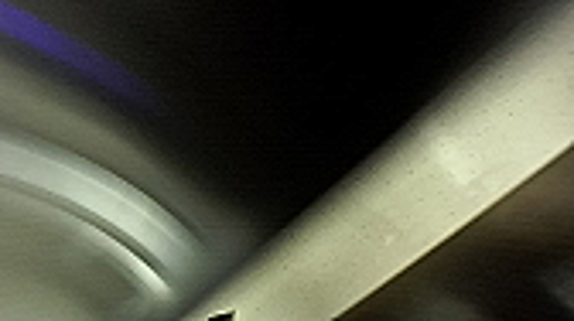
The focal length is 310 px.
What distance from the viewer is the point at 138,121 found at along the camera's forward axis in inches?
6.99

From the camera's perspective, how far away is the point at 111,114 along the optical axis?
0.574ft

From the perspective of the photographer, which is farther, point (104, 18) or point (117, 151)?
point (117, 151)

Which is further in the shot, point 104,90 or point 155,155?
point 155,155

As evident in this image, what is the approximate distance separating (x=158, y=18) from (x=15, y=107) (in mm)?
100

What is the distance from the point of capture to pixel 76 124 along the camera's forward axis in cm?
18.1

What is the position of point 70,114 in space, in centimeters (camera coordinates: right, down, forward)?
(-12.3, -2.6, 17.6)

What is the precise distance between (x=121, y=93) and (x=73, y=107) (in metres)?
0.033

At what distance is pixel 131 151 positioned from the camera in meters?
0.193

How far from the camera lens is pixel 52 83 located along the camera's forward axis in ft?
0.531

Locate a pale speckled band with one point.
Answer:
(428,192)

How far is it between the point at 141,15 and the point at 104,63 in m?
0.033

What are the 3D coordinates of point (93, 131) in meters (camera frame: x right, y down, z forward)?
(-0.115, -0.017, 0.184)

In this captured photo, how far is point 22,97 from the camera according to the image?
0.544ft

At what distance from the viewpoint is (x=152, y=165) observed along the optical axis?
0.199 meters

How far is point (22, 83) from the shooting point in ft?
0.523

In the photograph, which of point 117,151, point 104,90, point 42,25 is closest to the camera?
point 42,25
